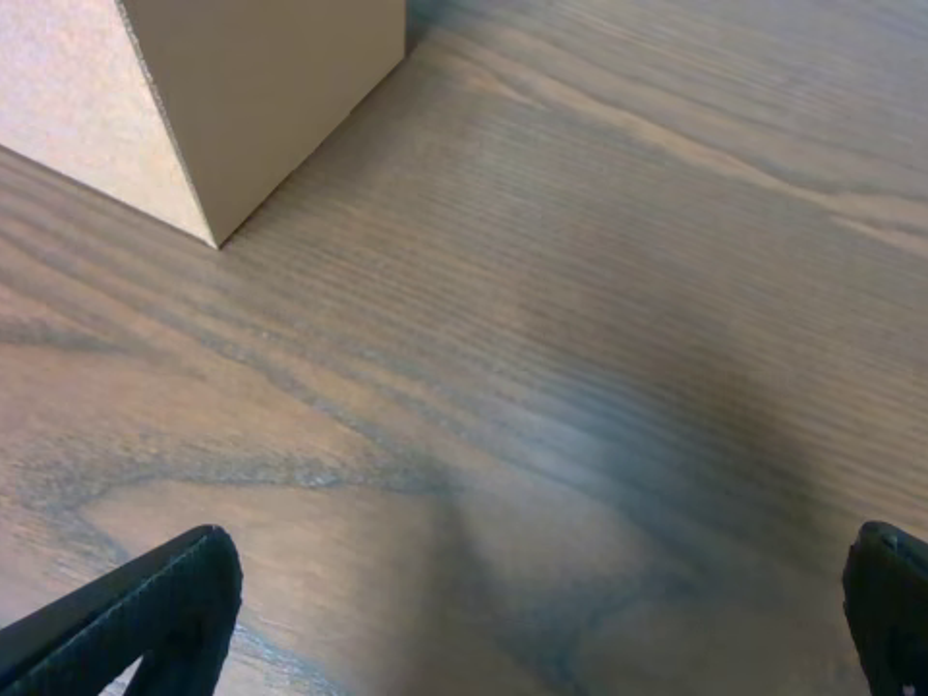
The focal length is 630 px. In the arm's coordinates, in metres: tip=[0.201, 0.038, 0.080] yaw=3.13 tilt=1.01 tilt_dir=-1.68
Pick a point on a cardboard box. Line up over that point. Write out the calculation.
Cardboard box: at (169, 97)
Going straight down, the gripper lands at: (479, 653)
Offset right in the image ≈ -0.099 m
Offset up in the image ≈ 0.128 m
Image right, in the arm's axes = (cos(yaw), sin(yaw)) = (cos(3.13), sin(3.13)) = (-1.000, 0.012)
Image up, in the arm's axes = (-sin(yaw), cos(yaw)) = (-0.012, -1.000)
Move = offset right × image right + offset up × image up = -0.099 × (-1.000, 0.012) + 0.128 × (-0.012, -1.000) = (0.097, -0.129) m
Target = tip + move = (0.201, 0.038) + (0.097, -0.129) = (0.298, -0.091) m
Length of the move = √(0.097² + (-0.129)²) = 0.161 m
Lined up already (within 0.02 m)? 0.161 ≥ 0.02, so no
